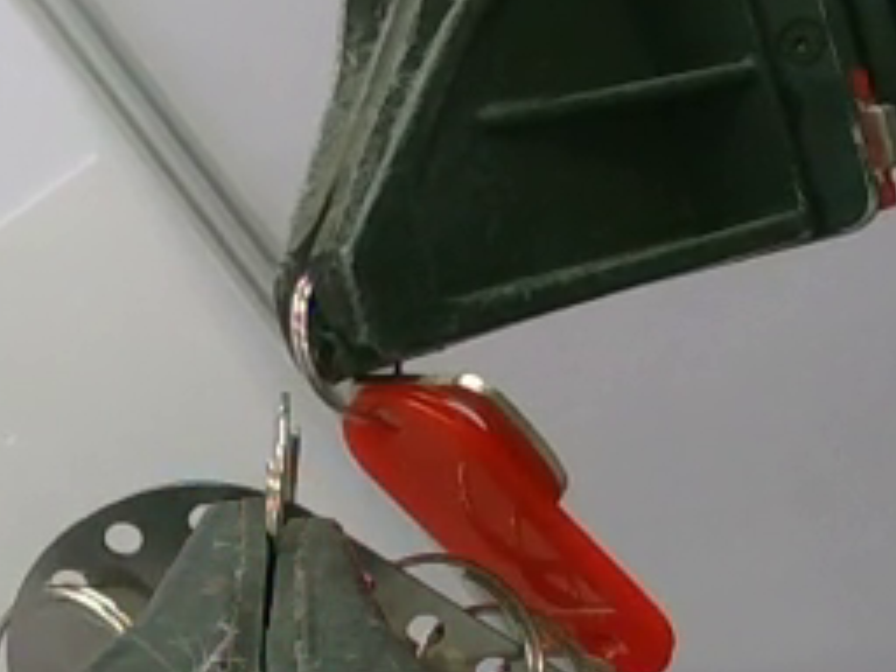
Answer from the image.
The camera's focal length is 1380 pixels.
Question: How wide should I open the fingers to get around the red tag (inches)?
Answer: approximately 0.6 inches

Question: The red tag — real length (inches)?
Answer: approximately 1.8 inches

Question: Looking at this photo, what's the depth of the red tag (inches)?
Answer: approximately 6.0 inches

